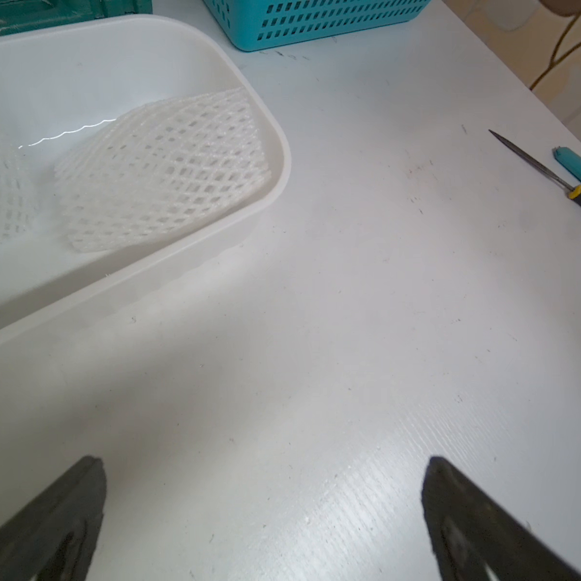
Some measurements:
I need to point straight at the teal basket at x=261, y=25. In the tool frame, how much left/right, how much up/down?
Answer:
left 0.1 in, then up 6.2 in
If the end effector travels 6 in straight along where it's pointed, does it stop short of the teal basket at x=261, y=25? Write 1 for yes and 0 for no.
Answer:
1
